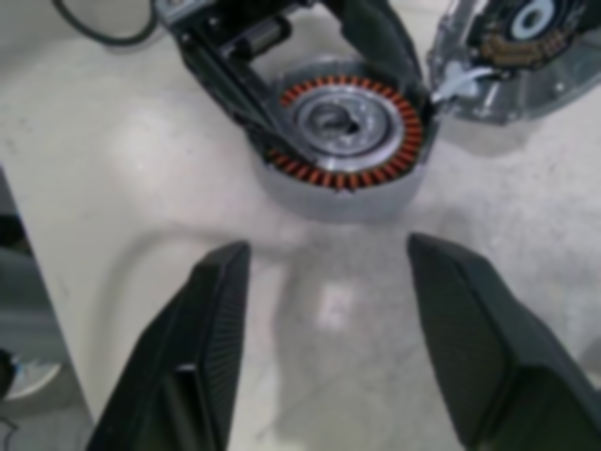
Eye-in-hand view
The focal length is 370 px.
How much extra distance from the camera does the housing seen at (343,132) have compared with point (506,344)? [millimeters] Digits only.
115
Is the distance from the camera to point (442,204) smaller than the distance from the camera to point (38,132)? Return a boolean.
True
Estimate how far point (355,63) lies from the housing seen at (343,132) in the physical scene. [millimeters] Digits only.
52
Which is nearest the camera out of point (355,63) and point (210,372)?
point (210,372)
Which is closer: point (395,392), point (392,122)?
point (395,392)
